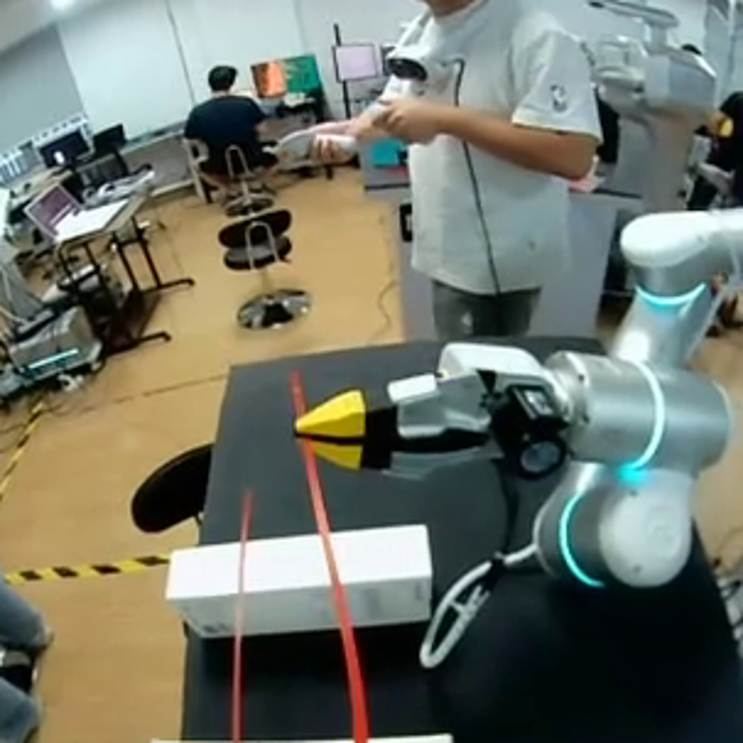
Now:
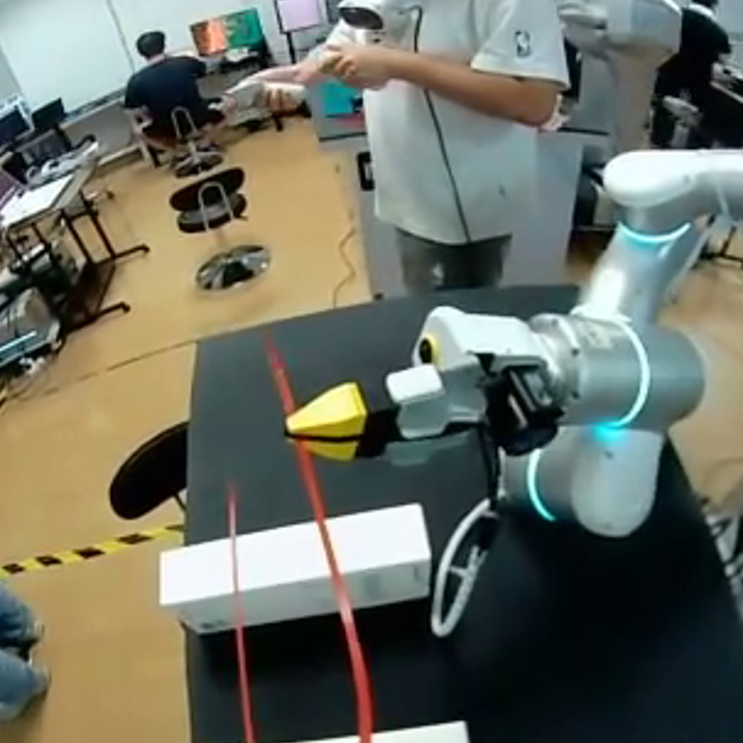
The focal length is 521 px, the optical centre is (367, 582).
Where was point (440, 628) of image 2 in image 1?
[429, 657]
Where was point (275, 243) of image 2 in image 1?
[317, 289]
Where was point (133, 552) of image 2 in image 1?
[149, 573]
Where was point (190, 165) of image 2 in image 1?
[240, 205]
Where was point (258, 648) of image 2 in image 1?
[257, 656]
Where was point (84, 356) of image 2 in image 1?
[122, 380]
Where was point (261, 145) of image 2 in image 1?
[310, 192]
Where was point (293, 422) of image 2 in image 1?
[300, 423]
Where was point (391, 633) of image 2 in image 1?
[388, 653]
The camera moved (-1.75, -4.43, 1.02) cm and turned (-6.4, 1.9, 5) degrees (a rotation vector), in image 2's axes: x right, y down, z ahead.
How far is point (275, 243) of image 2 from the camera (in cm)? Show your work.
Same point in image 1: (317, 289)
Lens distortion: too large to triangulate
Depth by eye ≈ 214.6 cm
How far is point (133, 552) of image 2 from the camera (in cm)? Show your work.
Same point in image 1: (149, 573)
Lens distortion: too large to triangulate
Depth by eye ≈ 158.0 cm
